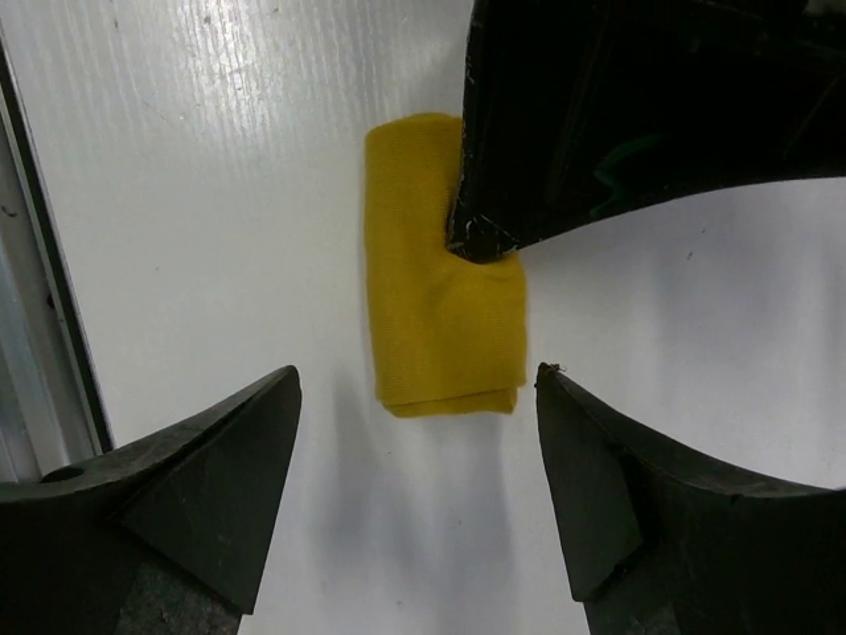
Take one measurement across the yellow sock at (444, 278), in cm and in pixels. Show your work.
Real span ≈ 8.6 cm
Edge pixels: (438, 112), (450, 414)
Span in pixels = √((450 - 438)² + (414 - 112)²) = 302 px
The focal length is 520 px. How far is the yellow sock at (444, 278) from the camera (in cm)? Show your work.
Depth = focal length · real span / span in pixels = 520 · 8.6 / 302 = 14.8 cm
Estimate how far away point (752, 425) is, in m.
0.208
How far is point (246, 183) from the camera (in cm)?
17.1
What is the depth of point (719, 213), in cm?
18.9
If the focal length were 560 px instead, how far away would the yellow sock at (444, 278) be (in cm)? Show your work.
Depth = focal length · real span / span in pixels = 560 · 8.6 / 302 = 15.9 cm
